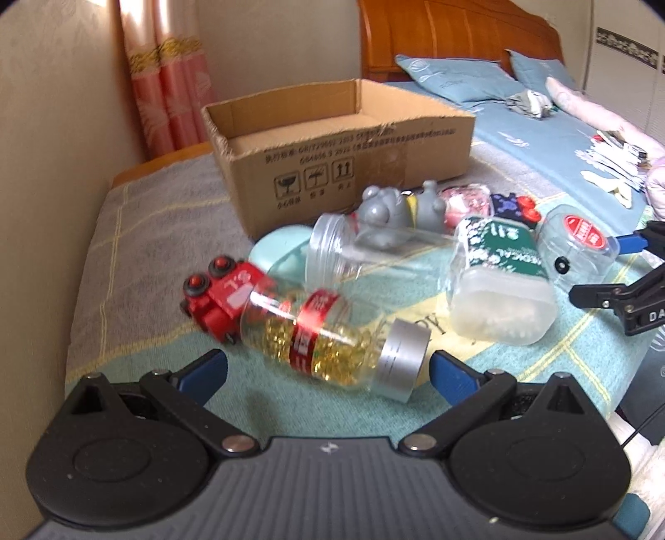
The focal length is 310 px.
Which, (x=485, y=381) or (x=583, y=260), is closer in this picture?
(x=485, y=381)

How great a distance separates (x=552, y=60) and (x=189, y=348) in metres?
2.521

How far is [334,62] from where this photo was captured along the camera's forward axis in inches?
48.11

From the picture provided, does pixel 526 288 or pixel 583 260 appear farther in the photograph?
pixel 583 260

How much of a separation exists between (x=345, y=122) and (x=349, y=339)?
0.394m

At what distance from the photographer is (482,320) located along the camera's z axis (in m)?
0.167

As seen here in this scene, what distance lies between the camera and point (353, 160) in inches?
9.46

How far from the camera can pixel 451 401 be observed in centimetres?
11.1

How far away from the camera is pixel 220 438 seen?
2.43 inches

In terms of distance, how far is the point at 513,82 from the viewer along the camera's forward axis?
1116 mm

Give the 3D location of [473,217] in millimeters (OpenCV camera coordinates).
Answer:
(102, -44, 202)

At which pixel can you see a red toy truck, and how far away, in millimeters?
(220, 297), 178 millimeters

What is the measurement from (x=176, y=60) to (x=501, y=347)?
0.775m

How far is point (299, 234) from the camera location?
8.81 inches

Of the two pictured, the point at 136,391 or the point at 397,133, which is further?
the point at 397,133

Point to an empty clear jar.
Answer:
[353, 254]

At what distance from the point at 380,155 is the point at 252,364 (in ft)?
0.640

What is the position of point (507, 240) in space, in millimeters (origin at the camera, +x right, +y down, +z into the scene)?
(118, -26, 182)

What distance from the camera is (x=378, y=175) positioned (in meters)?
0.263
